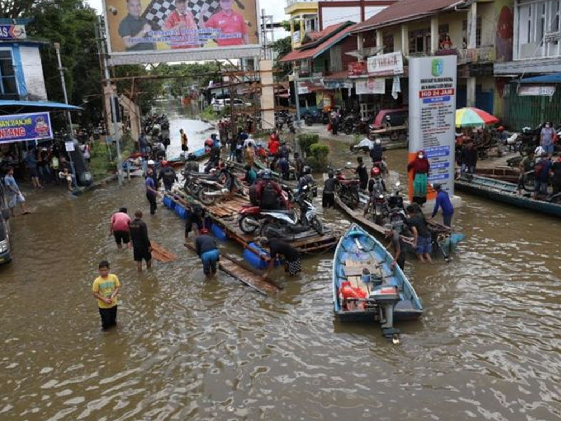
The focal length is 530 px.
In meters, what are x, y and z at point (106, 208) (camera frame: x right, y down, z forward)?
(-6.27, -0.09, 19.05)

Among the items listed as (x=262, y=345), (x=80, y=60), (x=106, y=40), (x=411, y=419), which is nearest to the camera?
(x=411, y=419)

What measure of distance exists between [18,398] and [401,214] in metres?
8.21

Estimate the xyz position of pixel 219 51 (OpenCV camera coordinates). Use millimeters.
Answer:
(-3179, -8283, 27500)

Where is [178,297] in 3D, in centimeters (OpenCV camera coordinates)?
(-202, 173, 1051)

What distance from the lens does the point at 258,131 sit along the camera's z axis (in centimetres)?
3428

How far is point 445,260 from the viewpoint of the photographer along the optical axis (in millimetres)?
11312

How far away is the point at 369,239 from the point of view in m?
11.3

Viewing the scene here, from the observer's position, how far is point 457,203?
15391 mm

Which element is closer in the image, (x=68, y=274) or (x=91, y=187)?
(x=68, y=274)

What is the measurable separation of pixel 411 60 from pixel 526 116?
42.0 feet

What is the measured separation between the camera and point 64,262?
13156mm

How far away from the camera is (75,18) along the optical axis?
34.0 meters

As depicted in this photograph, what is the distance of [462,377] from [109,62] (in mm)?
24667

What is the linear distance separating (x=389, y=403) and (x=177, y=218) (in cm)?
1119

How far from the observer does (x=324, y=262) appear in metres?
11.9

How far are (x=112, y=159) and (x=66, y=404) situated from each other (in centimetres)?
2135

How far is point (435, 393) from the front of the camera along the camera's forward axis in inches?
269

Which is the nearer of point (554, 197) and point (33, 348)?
point (33, 348)

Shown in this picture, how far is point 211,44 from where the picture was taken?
27.4 m

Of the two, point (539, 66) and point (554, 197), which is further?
point (539, 66)

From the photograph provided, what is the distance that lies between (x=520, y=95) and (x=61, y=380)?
21.7 meters

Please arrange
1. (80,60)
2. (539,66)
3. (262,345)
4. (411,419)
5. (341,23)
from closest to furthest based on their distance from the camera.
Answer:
(411,419) → (262,345) → (539,66) → (80,60) → (341,23)
